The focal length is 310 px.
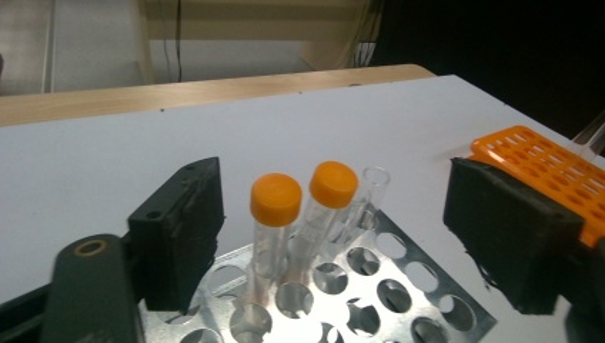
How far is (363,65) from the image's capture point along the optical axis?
1926 millimetres

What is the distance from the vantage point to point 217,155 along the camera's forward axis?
333 mm

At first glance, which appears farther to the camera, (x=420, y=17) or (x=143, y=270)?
(x=420, y=17)

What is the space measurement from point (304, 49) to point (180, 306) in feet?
8.02

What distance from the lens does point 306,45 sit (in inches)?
90.53

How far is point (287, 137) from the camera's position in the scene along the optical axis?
0.38 metres

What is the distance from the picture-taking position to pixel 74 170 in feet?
0.92

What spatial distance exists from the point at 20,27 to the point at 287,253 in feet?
9.14

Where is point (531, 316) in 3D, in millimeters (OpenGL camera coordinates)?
(189, -119, -253)

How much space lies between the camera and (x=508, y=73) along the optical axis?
1.13m

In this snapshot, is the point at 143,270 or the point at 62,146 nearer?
the point at 143,270

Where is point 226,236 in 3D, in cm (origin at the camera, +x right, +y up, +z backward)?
(-6.3, -5.4, -25.6)

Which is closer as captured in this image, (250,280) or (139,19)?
(250,280)

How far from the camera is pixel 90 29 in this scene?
221.4cm

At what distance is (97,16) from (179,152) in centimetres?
284.1

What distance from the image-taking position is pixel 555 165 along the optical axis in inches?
13.87

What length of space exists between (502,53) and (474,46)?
0.13 meters

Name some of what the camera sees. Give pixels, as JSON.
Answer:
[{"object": "clear uncapped tube", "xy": [373, 183]}]
